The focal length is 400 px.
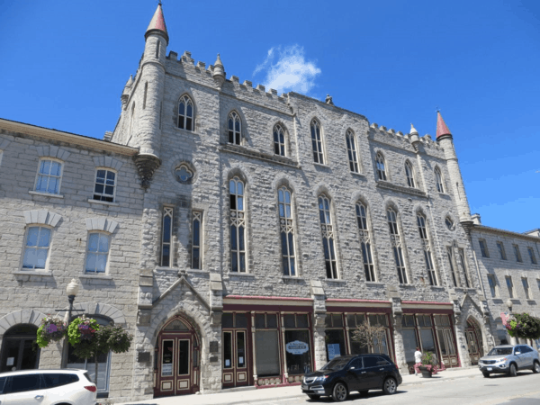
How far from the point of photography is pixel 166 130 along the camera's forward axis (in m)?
20.8

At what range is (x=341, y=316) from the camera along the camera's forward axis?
2272 centimetres

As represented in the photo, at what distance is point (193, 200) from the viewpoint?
2028 centimetres

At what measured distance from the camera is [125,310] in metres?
16.8

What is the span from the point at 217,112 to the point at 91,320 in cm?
1350

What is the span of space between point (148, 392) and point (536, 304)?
108 ft

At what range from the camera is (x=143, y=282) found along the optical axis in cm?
1736

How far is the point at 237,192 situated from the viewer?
22.2 m

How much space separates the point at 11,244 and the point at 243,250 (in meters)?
10.3

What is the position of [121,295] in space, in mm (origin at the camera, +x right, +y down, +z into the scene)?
(-6335, 3962, 16953)

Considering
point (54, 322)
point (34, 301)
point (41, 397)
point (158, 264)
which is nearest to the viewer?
point (41, 397)

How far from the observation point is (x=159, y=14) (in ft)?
75.8

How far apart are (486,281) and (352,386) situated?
21715mm

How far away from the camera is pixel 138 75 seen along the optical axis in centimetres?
2311

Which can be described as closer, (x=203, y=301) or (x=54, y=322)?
(x=54, y=322)

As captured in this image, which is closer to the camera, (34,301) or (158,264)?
(34,301)

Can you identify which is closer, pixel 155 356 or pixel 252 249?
pixel 155 356

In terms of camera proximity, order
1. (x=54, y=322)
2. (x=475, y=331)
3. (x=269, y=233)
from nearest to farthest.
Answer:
(x=54, y=322) → (x=269, y=233) → (x=475, y=331)

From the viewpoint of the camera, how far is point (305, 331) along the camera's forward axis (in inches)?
841

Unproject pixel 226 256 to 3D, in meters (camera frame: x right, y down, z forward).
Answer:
(-2.21, 2.75, 20.14)

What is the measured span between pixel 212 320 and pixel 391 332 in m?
11.8

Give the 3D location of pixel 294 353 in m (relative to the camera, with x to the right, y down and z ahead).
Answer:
(1.28, 7.77, 20.55)

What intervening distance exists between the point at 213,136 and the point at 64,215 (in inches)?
348
